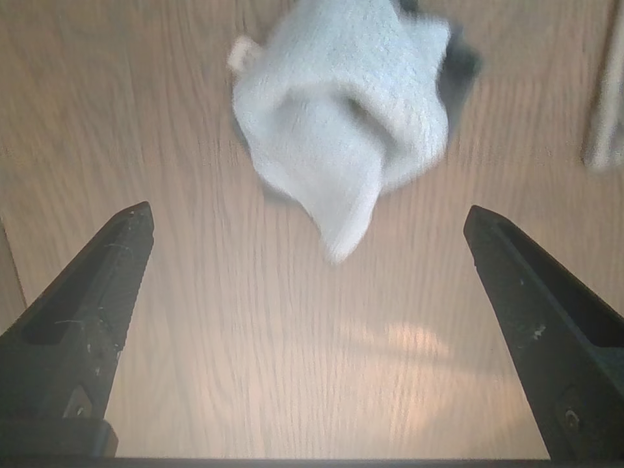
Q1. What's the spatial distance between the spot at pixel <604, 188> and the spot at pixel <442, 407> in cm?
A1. 20.1

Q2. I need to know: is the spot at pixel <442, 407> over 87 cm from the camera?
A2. Nope.

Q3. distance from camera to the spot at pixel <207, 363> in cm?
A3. 33.5

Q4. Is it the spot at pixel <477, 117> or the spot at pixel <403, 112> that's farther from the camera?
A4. spot at pixel <477, 117>

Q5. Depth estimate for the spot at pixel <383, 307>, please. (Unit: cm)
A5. 31.9

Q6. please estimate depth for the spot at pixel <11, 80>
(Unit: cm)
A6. 24.8

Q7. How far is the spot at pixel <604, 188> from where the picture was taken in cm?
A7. 28.2

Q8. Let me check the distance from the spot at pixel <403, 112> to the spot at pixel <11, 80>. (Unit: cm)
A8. 23.6

